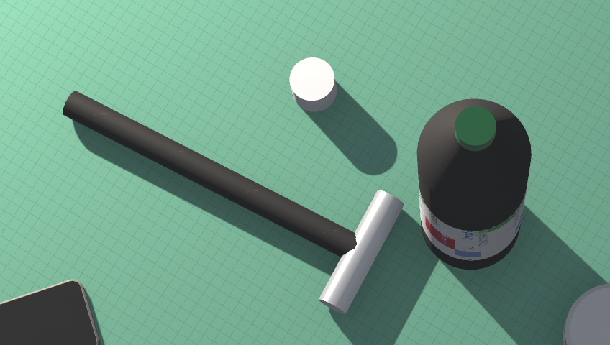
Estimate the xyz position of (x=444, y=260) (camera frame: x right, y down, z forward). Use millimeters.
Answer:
(122, 77, 1747)

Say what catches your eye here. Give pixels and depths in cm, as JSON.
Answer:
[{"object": "cylinder", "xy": [313, 84], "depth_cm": 176.6}]

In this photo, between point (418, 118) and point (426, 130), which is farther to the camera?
point (418, 118)

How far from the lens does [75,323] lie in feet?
5.759

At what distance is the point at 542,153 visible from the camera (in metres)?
1.773

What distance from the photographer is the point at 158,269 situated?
1.771 meters

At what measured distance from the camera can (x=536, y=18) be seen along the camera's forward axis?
5.921 feet

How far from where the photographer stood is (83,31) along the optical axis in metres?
1.831

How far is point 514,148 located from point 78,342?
462 millimetres

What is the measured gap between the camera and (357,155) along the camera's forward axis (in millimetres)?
1784

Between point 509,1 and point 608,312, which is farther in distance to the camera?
point 509,1

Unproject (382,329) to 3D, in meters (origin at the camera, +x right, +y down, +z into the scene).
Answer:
(0.068, 0.137, 1.744)

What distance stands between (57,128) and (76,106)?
0.118 ft

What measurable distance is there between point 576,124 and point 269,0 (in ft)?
0.989

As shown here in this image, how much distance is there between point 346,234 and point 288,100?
142 mm

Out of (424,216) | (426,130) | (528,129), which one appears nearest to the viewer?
(426,130)

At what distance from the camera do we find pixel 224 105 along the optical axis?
180.5 cm

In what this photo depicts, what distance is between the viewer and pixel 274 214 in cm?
175.2
